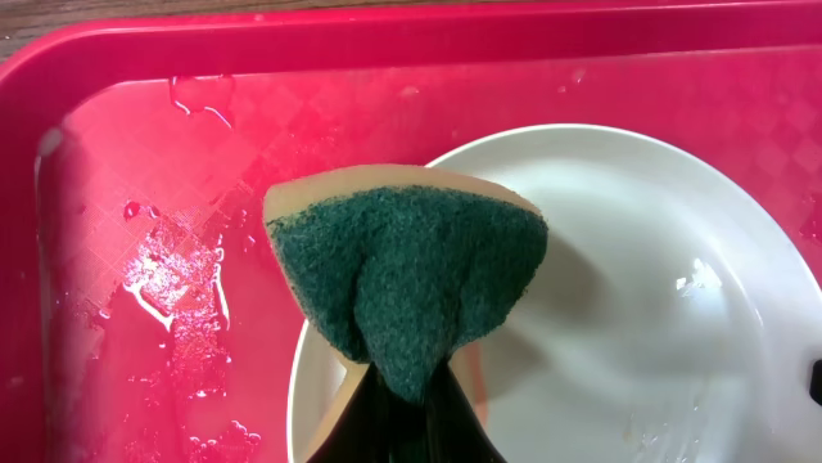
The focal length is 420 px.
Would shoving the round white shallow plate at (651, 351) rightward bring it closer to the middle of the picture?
no

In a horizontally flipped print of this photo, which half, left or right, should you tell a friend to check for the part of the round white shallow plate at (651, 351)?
left

